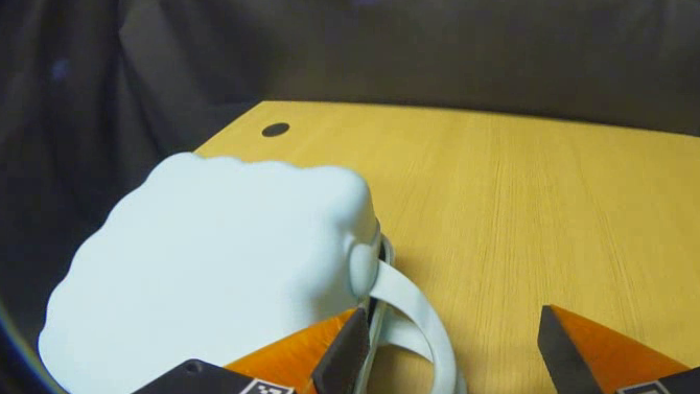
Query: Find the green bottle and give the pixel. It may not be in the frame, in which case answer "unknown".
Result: unknown
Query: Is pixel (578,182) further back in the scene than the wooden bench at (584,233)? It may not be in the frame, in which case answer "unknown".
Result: yes
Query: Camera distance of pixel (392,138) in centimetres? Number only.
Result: 54.2
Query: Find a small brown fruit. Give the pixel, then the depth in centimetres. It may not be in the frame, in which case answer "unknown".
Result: unknown
